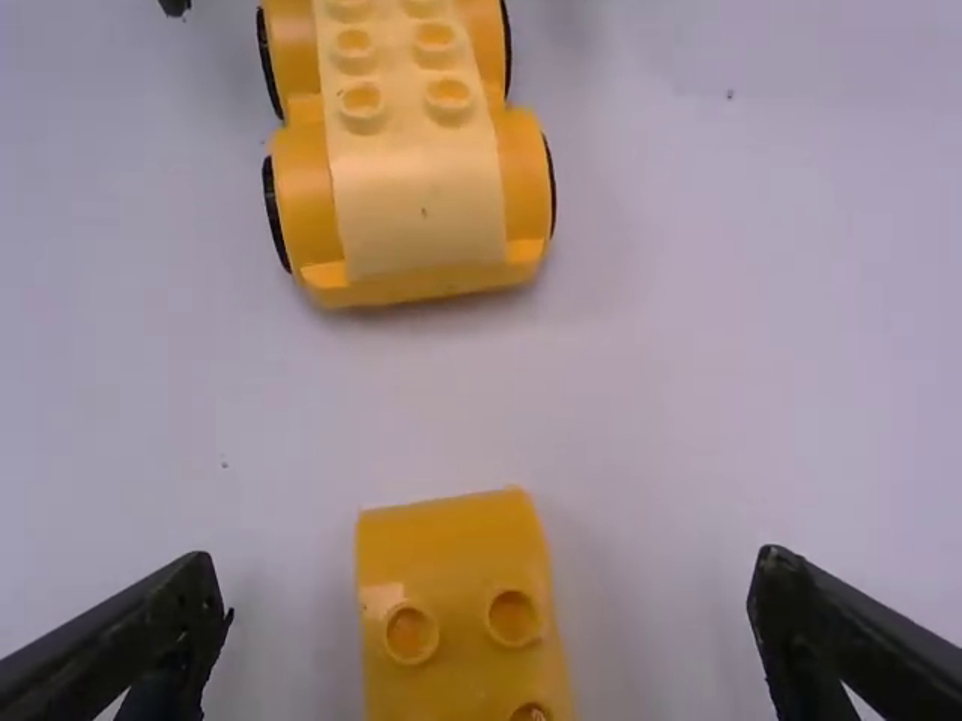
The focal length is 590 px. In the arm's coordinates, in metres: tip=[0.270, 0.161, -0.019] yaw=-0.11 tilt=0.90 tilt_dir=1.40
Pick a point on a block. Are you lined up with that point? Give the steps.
Block: pixel (457, 586)
Spot straight below the gripper: (487, 583)
Gap right in the image ≈ -0.005 m
Gap up in the image ≈ -0.001 m
Image right, in the arm's axes = (cos(yaw), sin(yaw)) = (cos(-0.11), sin(-0.11)) = (0.994, -0.110)
Image up, in the arm's axes = (-sin(yaw), cos(yaw)) = (0.110, 0.994)
Move = gap right × image right + gap up × image up = -0.005 × (0.994, -0.110) + (-0.001) × (0.110, 0.994) = (-0.005, 0.000) m
New position = tip + move = (0.270, 0.161) + (-0.005, 0.000) = (0.265, 0.161) m
Distance to move = √((-0.005)² + 0.000²) = 0.005 m
Lined up (within 0.02 m)? 0.005 < 0.02, so yes
